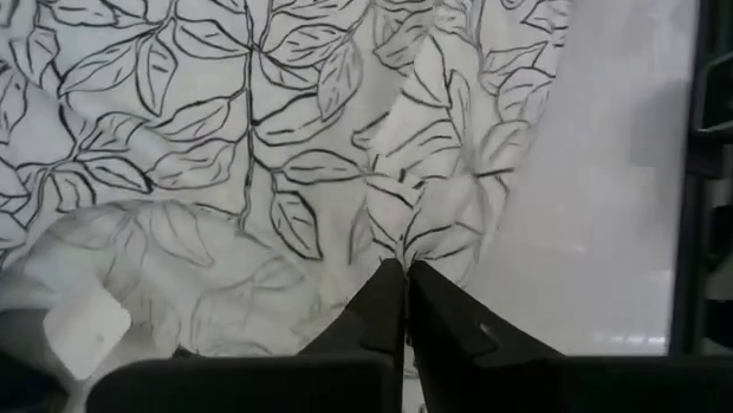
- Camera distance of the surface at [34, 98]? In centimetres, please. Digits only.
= 21.3
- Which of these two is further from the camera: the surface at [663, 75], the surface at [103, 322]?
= surface at [663, 75]
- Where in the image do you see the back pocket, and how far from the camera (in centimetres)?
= not in the image
